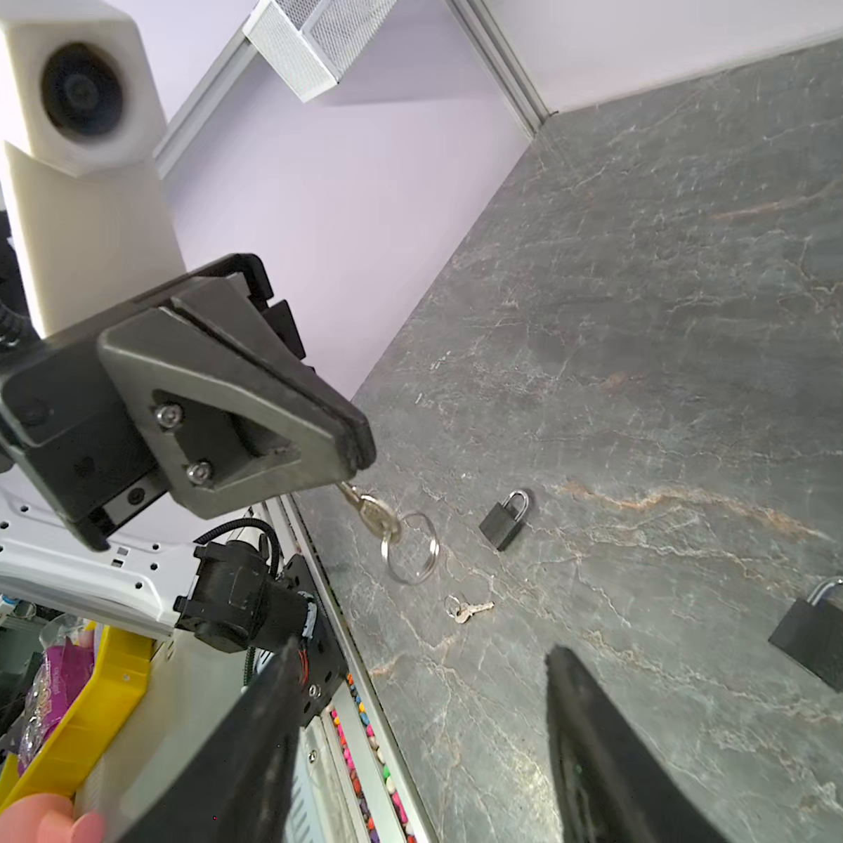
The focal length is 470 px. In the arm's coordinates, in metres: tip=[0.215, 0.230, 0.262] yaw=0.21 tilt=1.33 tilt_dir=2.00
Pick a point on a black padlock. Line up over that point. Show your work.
Black padlock: pixel (818, 634)
Where the gripper would land: (764, 809)
Gap right in the image: about 0.057 m
Gap up in the image: about 0.059 m
Image right, in the arm's axes = (cos(yaw), sin(yaw)) = (cos(0.21), sin(0.21)) = (0.978, 0.208)
Image up, in the arm's axes = (-sin(yaw), cos(yaw)) = (-0.208, 0.978)
Move = gap right * image right + gap up * image up = 0.057 * (0.978, 0.208) + 0.059 * (-0.208, 0.978) = (0.043, 0.070) m
New position = tip + move = (0.215, 0.230) + (0.043, 0.070) = (0.258, 0.300) m
Length of the move = sqrt(0.043^2 + 0.070^2) = 0.082 m
Lined up already (within 0.02 m)? 0.082 >= 0.02, so no
